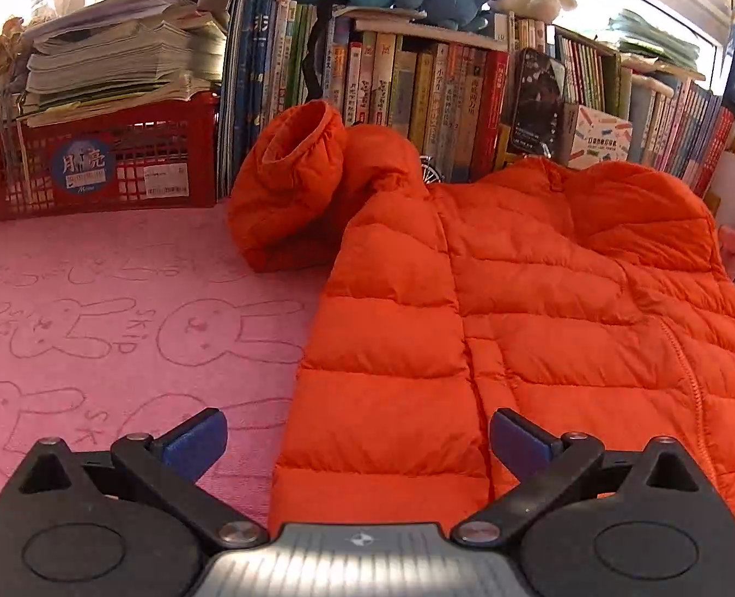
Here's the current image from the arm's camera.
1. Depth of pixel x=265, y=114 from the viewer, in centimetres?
43.2 cm.
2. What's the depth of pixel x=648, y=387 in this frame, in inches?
8.0 in.
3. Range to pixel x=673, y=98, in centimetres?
46.9 cm.
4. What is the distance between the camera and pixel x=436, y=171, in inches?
20.6 in.
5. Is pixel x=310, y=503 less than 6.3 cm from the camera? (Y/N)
N.
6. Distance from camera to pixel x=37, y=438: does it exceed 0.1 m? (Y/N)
Y.
